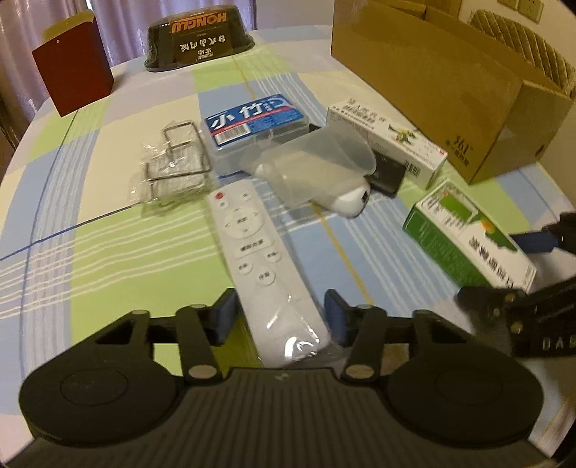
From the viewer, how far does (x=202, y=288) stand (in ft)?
0.560

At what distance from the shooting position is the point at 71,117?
1.024ft

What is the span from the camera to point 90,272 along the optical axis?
0.572 feet

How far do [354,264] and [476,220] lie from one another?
103 mm

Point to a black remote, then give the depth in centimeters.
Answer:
(387,172), 21.5 centimeters

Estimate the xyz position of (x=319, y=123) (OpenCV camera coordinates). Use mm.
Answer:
(41, -115, 273)

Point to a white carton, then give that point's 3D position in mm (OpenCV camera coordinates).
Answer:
(385, 140), at (94, -81, 222)

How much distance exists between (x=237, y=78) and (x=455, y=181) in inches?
12.22

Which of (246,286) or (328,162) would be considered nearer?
(246,286)

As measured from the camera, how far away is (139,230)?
7.74 inches

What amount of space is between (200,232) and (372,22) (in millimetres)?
331

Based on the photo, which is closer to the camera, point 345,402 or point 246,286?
point 345,402

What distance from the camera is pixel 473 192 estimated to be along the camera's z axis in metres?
0.220

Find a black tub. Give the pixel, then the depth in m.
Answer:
[198,36], 0.348 m

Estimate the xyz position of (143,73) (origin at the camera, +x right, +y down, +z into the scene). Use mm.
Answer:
(-247, -280, 375)

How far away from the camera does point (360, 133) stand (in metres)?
0.239

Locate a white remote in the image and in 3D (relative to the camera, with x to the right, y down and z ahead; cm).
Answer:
[252, 244], at (-1.8, 1.0, 16.7)

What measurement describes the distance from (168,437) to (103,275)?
17.9cm

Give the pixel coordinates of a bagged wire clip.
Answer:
[172,169]

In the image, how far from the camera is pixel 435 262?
0.179 m

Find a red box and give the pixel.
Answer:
(73, 75)

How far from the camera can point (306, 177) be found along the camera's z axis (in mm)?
181
